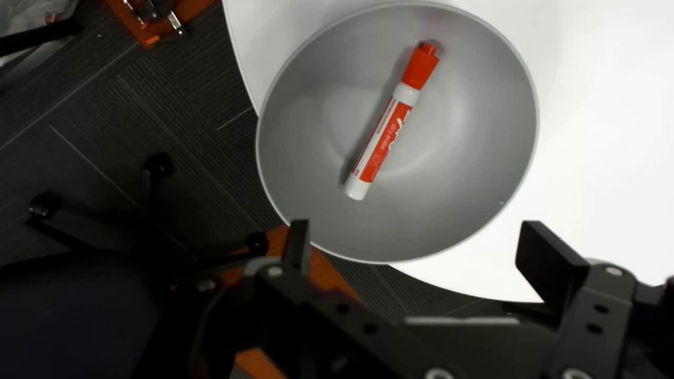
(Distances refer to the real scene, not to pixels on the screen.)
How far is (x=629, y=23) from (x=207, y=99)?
940mm

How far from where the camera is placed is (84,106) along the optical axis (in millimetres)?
1017

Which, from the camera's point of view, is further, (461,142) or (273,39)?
(461,142)

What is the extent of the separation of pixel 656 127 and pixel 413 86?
211 millimetres

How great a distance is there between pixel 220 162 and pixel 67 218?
0.525 meters

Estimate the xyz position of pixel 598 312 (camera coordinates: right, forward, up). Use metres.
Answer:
(0.060, 0.090, -0.028)

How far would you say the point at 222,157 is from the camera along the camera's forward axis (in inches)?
43.35

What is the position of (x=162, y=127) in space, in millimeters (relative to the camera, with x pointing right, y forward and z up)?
(-484, 1053, 173)

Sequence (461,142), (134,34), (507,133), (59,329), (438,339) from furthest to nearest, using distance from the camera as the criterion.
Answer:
(134,34), (59,329), (461,142), (507,133), (438,339)

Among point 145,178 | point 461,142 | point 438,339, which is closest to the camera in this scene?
point 438,339

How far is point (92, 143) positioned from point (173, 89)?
0.950 feet

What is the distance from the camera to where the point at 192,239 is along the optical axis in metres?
1.242

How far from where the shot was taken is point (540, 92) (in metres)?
0.289

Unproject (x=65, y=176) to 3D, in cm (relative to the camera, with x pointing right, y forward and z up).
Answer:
(-79.0, 111.4, 4.3)

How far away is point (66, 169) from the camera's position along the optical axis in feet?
3.617

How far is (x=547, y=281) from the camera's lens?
136 mm

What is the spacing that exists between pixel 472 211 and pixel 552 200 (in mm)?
116

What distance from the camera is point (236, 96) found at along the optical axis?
101.7cm

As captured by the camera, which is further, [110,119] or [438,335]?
[110,119]

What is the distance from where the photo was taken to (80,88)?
0.994 m

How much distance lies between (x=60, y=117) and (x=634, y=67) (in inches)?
48.03

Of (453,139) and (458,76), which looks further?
(453,139)

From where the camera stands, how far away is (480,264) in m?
0.376
